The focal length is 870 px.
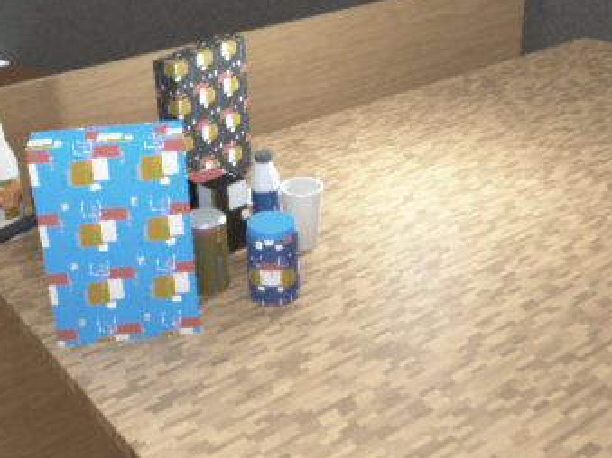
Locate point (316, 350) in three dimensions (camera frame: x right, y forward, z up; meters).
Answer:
(0.014, 1.200, -0.165)

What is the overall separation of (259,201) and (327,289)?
0.21 m

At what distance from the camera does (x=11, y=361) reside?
78.55 inches

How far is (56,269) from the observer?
116.1cm

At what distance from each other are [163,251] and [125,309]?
105 mm

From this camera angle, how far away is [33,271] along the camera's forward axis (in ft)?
4.61

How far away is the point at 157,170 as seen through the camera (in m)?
1.12

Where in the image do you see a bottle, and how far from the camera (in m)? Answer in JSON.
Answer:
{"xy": [0, 175], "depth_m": 1.446}

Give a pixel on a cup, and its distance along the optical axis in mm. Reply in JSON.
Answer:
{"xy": [304, 208], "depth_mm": 1404}

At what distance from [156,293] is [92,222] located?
0.14m

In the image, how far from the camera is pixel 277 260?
1.26 meters

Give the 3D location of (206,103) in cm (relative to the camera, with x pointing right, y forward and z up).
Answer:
(-18.2, 156.6, 22.9)

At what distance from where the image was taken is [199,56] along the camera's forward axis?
151.6 cm

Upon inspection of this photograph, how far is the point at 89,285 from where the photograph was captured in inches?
46.45

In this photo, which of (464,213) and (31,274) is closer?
(31,274)

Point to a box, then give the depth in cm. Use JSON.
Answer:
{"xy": [116, 231], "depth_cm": 114.9}

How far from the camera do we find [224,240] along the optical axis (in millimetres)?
1303

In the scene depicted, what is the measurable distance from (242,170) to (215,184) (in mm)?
329
